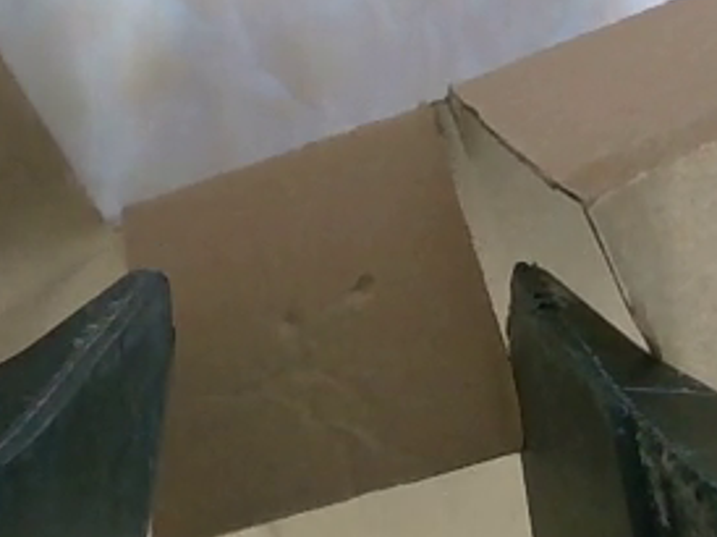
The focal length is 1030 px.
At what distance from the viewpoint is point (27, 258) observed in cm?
16.5

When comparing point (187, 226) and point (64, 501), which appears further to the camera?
point (187, 226)

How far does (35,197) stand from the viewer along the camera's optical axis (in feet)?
0.541

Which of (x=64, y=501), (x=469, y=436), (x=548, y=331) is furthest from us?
(x=469, y=436)

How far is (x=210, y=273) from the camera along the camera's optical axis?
6.05 inches

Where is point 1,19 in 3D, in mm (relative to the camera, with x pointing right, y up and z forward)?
(-56, 39, 157)

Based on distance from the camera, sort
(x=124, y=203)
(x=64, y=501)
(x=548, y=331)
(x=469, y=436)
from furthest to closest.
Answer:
(x=124, y=203), (x=469, y=436), (x=548, y=331), (x=64, y=501)

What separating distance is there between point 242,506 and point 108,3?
0.282 feet

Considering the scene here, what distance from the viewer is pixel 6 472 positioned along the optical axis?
0.080m

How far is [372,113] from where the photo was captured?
0.707 feet

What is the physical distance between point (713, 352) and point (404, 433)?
0.041 m

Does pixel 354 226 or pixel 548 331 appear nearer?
pixel 548 331

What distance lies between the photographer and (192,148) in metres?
0.185

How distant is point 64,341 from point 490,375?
0.193ft

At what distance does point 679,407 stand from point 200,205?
0.091 meters

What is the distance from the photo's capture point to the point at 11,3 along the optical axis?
0.158m

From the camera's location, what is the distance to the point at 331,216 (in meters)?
0.153

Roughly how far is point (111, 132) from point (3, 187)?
21 mm

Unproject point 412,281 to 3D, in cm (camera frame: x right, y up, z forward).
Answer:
(0.8, -0.2, 14.6)

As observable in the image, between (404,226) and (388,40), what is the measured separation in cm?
8.0

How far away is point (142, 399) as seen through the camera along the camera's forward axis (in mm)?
129

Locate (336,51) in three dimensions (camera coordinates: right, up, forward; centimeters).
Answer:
(-0.5, 4.5, 20.7)

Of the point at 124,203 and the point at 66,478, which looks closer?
the point at 66,478
